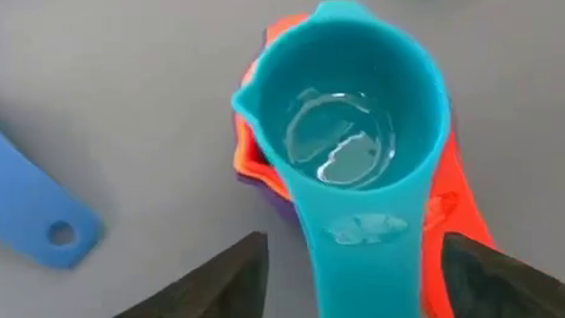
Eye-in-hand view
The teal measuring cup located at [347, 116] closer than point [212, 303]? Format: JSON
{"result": false}
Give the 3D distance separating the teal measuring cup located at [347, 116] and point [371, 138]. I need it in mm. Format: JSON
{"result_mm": 13}
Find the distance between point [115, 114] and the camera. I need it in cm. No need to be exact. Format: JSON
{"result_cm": 21}
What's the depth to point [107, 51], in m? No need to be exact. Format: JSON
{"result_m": 0.22}
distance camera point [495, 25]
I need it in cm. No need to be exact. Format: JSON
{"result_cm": 22}
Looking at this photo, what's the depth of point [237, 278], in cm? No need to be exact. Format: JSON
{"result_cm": 8}
